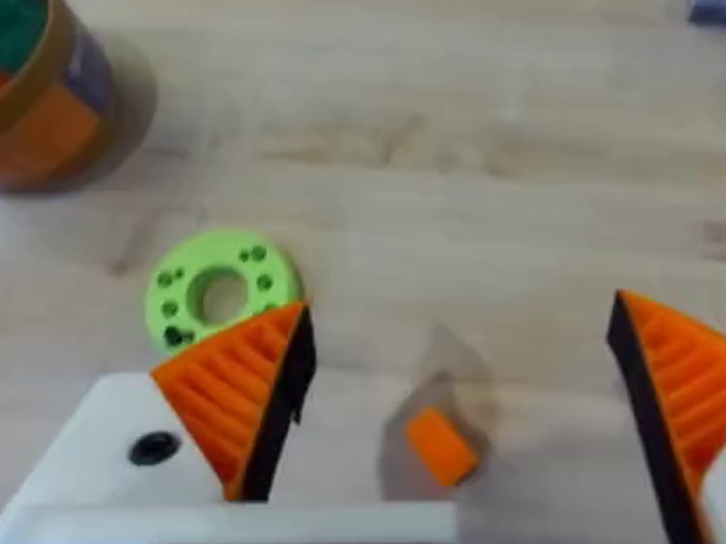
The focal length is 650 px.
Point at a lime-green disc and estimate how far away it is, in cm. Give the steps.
Position in the image: (225, 251)
Endpoints: (145, 312), (281, 252)
Size in the image = sqrt((281 - 145)^2 + (312 - 252)^2) = 149 px
Physical size ≈ 8.6 cm
Distance from the camera = focal length * physical size / size in the image = 650 * 8.6 / 149 = 37.5 cm
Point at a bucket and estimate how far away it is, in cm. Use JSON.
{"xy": [29, 142], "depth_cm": 37.3}
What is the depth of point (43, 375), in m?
0.39
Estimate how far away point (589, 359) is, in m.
0.38
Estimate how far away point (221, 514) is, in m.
0.10
